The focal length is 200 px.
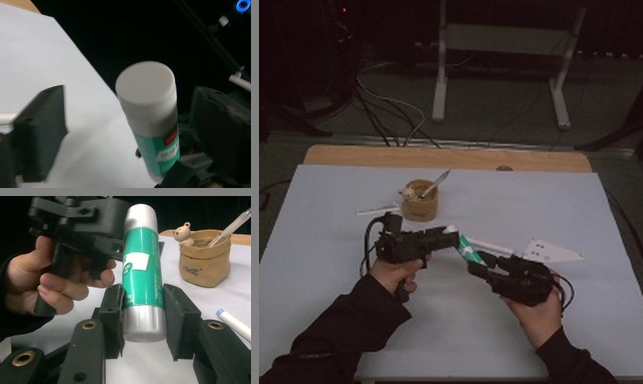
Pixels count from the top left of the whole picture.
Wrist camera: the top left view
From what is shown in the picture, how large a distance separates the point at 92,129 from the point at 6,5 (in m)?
0.299

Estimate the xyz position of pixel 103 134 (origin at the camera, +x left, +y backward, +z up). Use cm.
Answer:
(4.1, -36.3, -7.4)

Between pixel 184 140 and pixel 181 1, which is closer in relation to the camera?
pixel 184 140

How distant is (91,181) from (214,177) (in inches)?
6.66

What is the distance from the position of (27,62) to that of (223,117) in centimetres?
31.4

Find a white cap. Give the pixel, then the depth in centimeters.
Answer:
(146, 88), 8.6 centimeters

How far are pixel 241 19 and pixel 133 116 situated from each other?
114.4 centimetres

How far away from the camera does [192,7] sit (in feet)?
3.478

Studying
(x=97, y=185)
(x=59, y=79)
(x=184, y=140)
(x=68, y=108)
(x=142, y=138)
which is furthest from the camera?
(x=59, y=79)

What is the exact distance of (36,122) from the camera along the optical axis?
69 mm

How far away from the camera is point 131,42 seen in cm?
111.1

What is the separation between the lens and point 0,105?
0.223m

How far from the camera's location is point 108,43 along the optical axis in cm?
114.1

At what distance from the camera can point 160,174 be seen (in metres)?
0.133

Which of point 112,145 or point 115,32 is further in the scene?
point 115,32

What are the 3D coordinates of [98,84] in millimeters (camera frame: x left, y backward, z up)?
(66, -487, 22)

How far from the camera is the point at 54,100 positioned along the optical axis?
8.4cm

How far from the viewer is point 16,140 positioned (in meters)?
0.069
